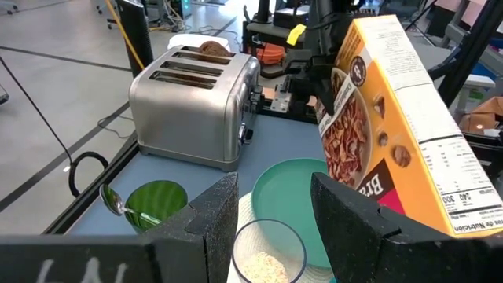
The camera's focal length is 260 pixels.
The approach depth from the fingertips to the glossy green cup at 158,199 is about 25.1 cm.
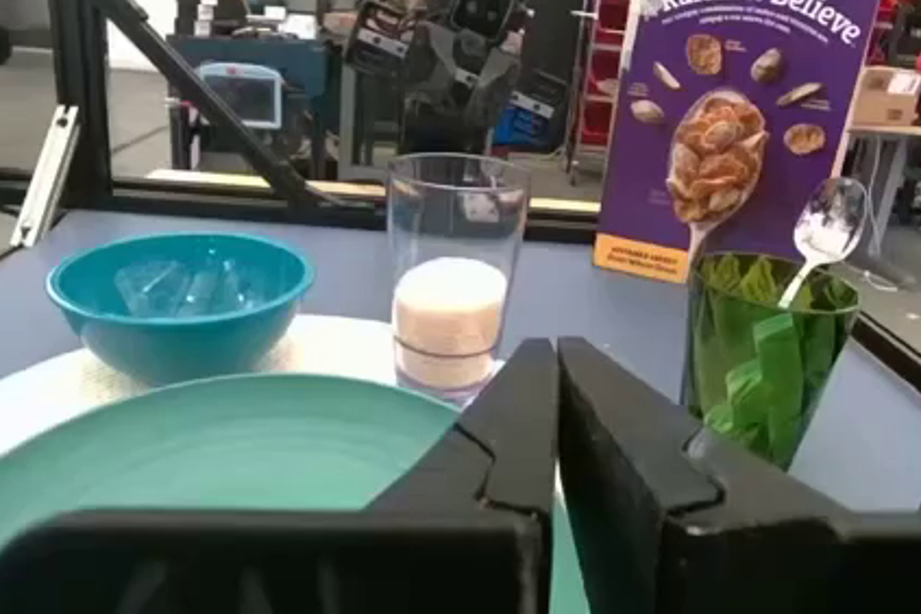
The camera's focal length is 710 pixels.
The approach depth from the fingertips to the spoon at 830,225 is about 27.6 cm.
